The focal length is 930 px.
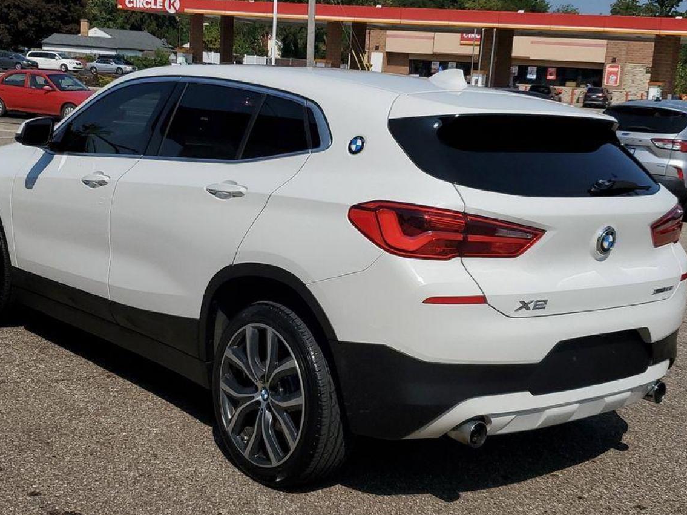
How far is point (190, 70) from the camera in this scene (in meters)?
4.88

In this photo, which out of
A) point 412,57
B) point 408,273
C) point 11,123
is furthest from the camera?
point 412,57

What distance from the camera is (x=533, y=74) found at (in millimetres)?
76740

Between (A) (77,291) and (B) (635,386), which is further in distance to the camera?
(A) (77,291)

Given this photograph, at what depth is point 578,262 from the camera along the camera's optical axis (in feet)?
12.4

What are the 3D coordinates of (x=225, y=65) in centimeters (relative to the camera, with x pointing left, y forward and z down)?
(64, 506, -105)

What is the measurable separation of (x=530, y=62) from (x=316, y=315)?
75.8 metres

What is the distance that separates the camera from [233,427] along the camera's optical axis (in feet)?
13.6

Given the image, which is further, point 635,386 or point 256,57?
point 256,57

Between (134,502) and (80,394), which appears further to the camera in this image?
(80,394)

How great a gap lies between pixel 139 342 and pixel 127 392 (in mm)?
470

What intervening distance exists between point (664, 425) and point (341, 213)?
252cm

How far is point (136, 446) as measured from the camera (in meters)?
4.37

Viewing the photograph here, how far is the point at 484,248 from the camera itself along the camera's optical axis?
139 inches

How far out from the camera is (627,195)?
4.08m

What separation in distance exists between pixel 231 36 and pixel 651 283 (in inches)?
2258

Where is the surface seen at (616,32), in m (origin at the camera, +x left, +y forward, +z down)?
(-14.66, 50.33, -12.10)

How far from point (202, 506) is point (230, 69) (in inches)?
85.7

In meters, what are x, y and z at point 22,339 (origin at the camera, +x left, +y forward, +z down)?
(2.06, 5.93, 0.52)

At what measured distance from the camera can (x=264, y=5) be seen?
179ft

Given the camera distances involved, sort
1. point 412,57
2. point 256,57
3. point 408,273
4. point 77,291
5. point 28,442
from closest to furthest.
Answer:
point 408,273 < point 28,442 < point 77,291 < point 256,57 < point 412,57

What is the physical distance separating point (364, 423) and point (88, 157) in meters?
2.44

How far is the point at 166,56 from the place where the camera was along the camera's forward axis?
61482mm
